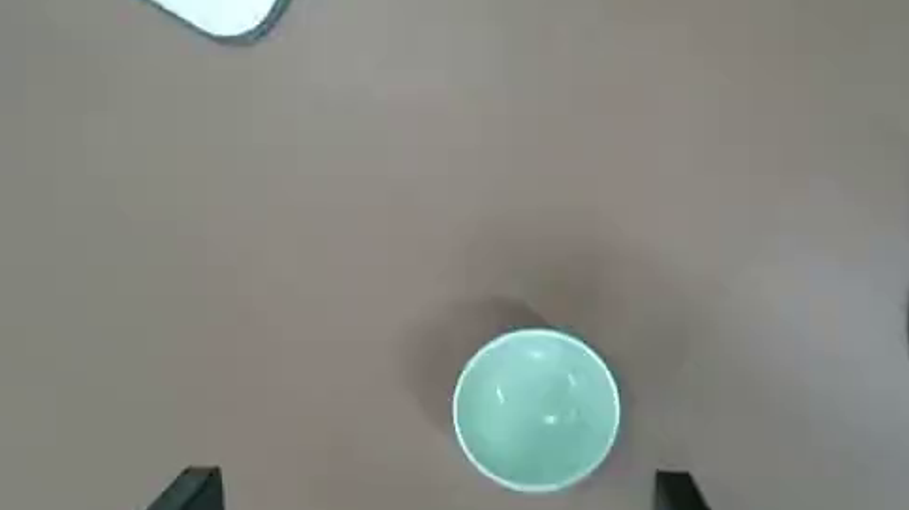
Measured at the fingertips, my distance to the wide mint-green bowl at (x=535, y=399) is 42 cm.
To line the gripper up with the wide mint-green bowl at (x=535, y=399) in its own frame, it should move 4 cm to the right and 12 cm down.
